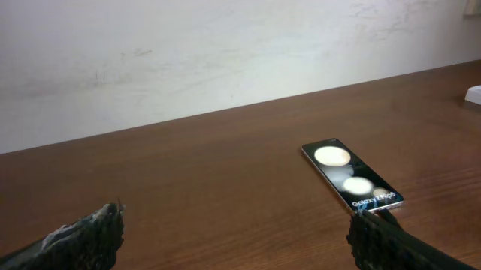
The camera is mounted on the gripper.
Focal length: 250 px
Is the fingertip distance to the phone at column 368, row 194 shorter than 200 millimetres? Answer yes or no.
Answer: no
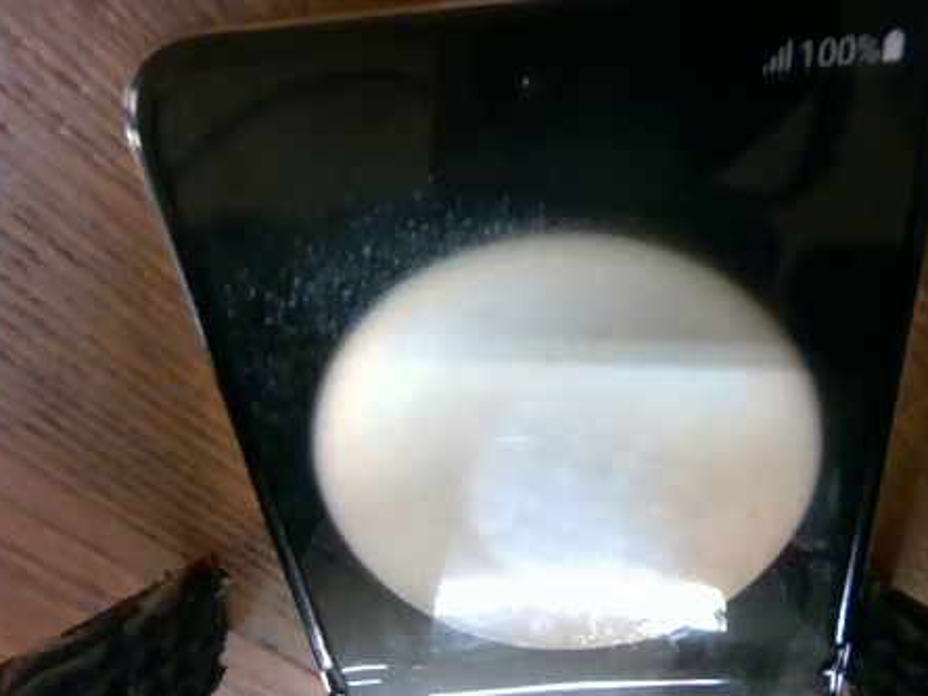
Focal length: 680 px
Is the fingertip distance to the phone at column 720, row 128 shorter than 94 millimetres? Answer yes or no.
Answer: yes
